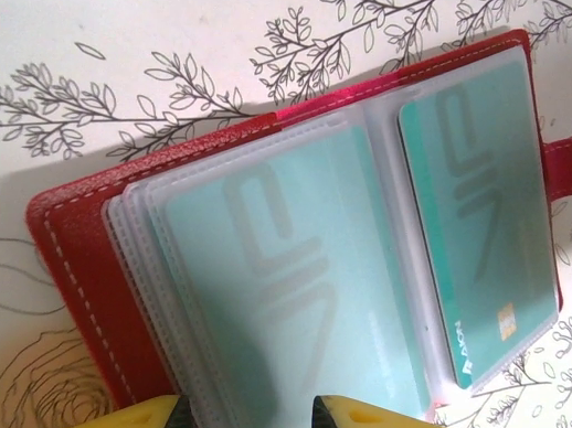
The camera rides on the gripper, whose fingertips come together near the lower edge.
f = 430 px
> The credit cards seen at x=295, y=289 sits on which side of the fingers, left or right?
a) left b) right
b
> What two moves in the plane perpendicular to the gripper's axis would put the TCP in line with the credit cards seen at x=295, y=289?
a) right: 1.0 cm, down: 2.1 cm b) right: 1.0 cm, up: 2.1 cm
b
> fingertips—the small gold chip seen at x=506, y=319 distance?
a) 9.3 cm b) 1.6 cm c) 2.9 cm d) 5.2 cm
a
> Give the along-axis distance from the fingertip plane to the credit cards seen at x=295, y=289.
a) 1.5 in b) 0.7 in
b
